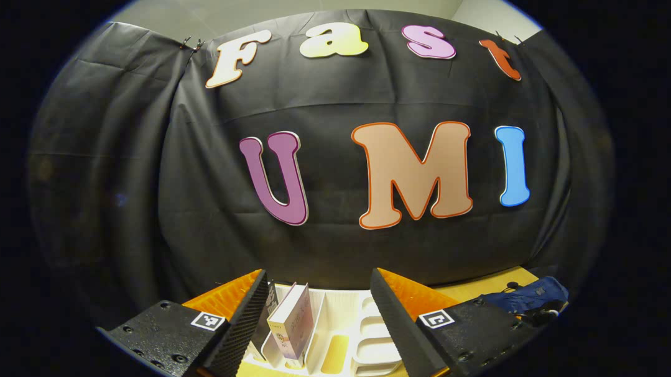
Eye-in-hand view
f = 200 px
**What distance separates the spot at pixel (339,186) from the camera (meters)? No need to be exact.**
Roughly 0.53 meters

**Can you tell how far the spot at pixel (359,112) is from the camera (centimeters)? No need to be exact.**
Roughly 49 centimeters

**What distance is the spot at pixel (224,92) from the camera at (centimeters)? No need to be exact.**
Roughly 55 centimeters

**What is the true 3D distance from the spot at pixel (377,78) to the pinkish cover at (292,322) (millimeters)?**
Roughly 683 millimeters

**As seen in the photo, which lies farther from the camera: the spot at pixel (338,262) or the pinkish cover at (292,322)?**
The spot at pixel (338,262)

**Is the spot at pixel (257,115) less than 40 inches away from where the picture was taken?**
Yes

